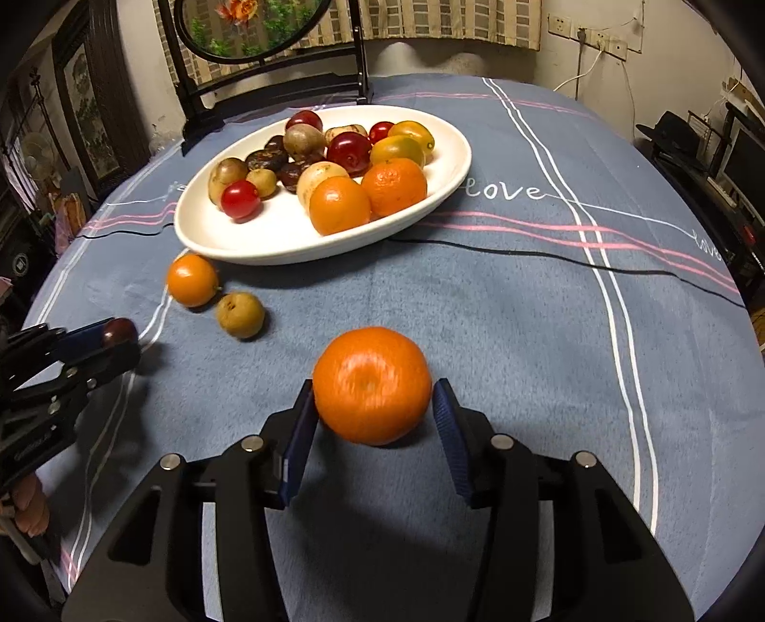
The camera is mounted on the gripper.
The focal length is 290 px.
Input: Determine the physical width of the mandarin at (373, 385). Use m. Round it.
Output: 0.04 m.
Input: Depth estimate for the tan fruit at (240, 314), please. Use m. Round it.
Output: 0.14 m.
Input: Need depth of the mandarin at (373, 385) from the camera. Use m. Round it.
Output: 0.09 m.
